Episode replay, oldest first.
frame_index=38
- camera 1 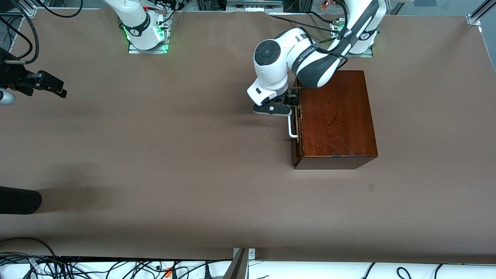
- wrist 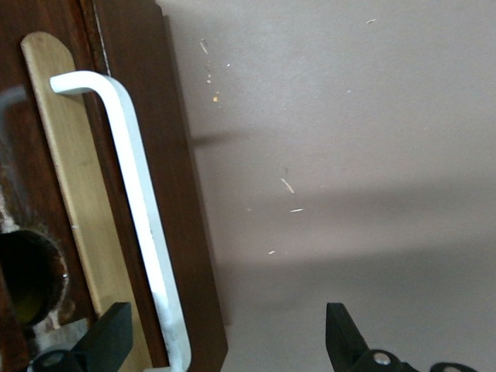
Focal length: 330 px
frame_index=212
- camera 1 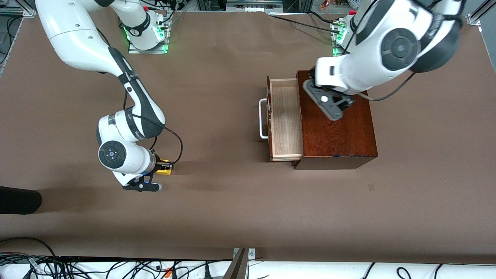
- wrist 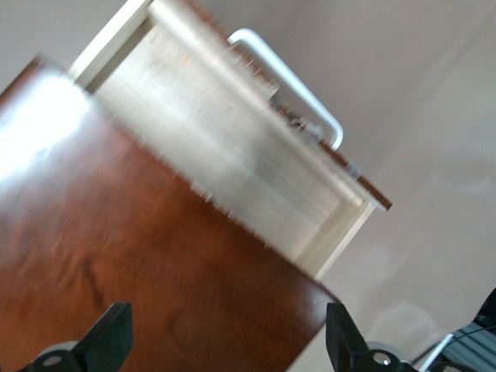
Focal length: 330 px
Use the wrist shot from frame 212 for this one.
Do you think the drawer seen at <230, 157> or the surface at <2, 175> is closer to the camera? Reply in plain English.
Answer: Looks like the surface at <2, 175>.
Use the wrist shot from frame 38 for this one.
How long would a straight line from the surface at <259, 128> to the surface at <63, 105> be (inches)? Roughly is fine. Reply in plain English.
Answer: Somewhere around 7 inches.
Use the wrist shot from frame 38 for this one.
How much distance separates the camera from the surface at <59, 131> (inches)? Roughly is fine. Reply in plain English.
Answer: Looks like 6 inches.
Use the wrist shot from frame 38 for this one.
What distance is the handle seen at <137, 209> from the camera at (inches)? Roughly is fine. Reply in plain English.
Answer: About 6 inches.
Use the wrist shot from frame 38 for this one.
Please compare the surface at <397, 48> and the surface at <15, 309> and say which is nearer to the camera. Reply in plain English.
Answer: The surface at <15, 309>, by the look of it.
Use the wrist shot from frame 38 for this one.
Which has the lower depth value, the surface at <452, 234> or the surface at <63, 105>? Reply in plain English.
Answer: The surface at <63, 105> sits closer.
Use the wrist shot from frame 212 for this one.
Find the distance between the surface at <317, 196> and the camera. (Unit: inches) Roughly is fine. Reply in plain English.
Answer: 16 inches.
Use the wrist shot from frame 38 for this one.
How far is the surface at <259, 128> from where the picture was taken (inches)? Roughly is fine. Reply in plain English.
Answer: The surface at <259, 128> sits about 11 inches away.
